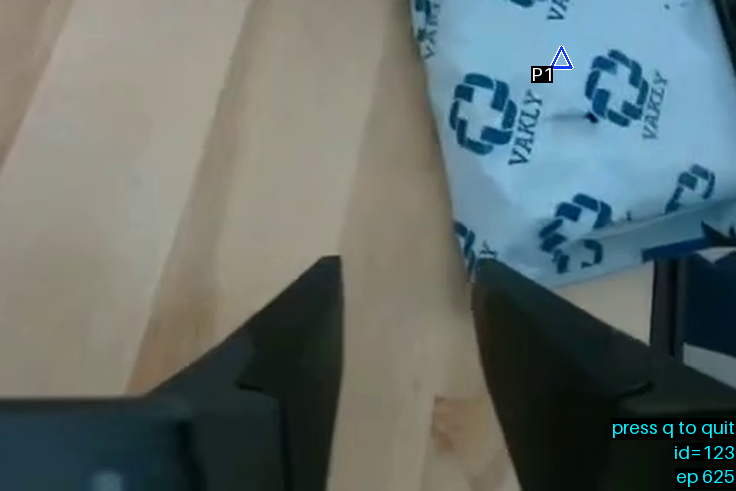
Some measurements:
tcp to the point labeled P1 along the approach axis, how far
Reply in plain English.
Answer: Looking down the gripper's axis, the fingertips are behind the point labeled P1 by 8.7 centimeters.
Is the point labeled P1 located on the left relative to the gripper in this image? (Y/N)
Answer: N
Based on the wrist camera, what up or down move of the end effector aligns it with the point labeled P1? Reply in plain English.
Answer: The up/down offset of the point labeled P1 from the tool axis, in the gripper frame, is 3.2 centimeters up.
